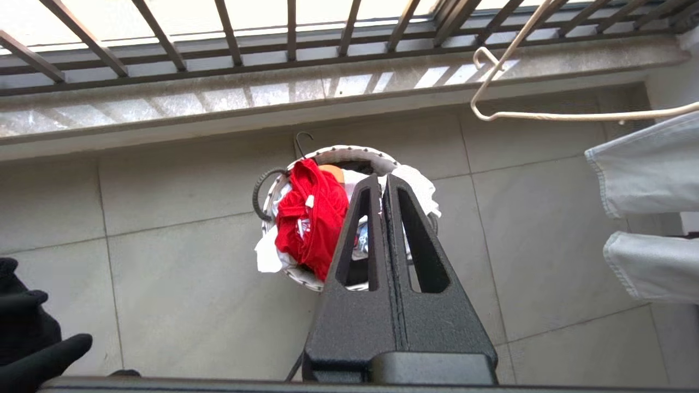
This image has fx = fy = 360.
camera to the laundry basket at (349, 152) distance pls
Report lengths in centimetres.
That's 92 cm.
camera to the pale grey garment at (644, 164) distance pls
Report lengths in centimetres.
That's 77 cm.
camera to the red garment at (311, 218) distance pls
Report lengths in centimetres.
That's 76 cm.
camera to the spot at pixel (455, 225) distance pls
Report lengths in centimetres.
That's 131 cm.
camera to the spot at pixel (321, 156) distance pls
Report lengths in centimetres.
That's 90 cm.
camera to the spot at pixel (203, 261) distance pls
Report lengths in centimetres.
That's 114 cm.
